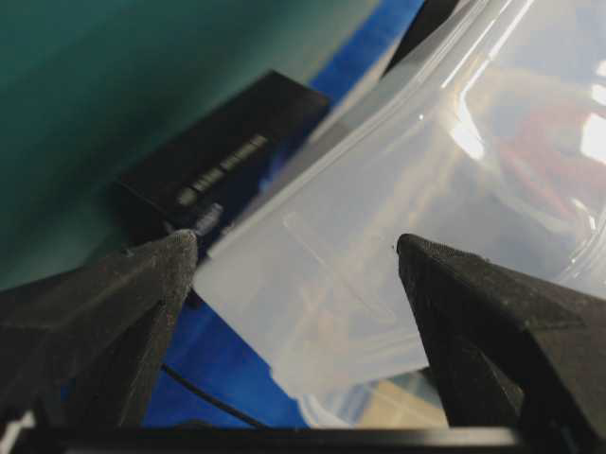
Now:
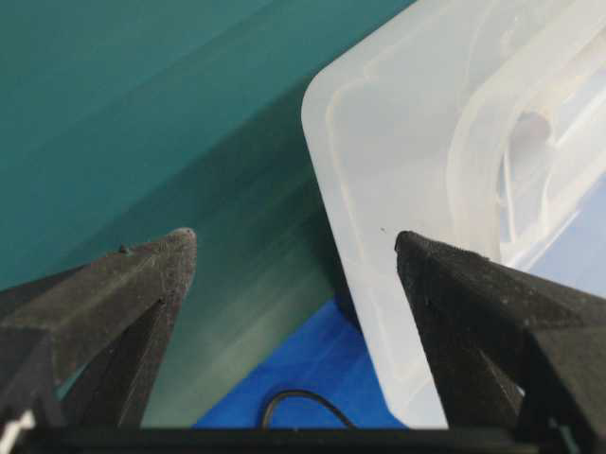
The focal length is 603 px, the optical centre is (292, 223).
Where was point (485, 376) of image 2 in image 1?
on the gripper
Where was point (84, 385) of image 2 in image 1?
on the gripper
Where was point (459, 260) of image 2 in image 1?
on the gripper
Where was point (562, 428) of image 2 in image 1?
on the gripper
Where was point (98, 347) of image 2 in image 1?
on the gripper
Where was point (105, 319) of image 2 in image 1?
on the gripper
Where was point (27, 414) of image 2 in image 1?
on the gripper
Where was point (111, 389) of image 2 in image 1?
on the gripper
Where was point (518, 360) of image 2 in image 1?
on the gripper
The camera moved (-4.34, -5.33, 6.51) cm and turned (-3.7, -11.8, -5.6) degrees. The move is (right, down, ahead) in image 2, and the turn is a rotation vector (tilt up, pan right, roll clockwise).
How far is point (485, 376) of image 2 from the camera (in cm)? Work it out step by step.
Same point in image 1: it moves with the camera, so can't triangulate
Depth ≈ 12.8 cm
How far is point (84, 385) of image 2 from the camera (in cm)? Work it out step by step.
Same point in image 1: it moves with the camera, so can't triangulate
Depth ≈ 12.9 cm
